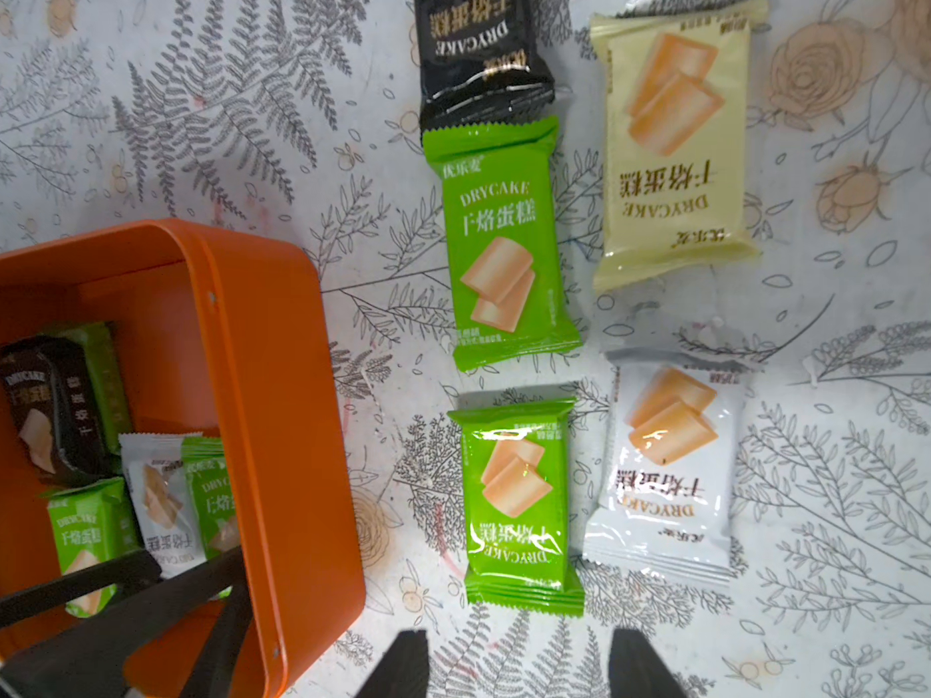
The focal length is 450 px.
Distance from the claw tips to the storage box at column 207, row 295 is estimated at 5.9 inches.
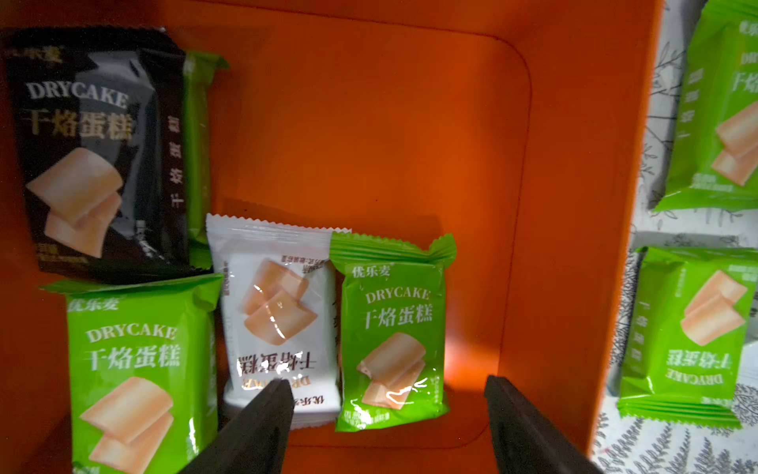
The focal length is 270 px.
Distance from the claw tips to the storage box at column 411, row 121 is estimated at 4.1 inches.
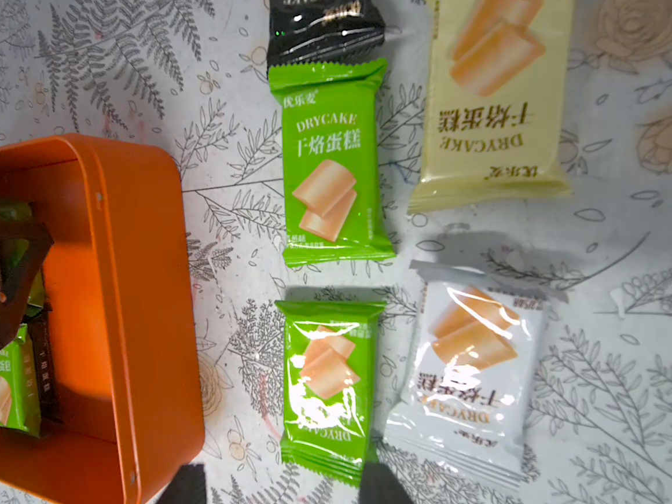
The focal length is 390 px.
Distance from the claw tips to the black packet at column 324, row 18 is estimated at 6.2 inches.
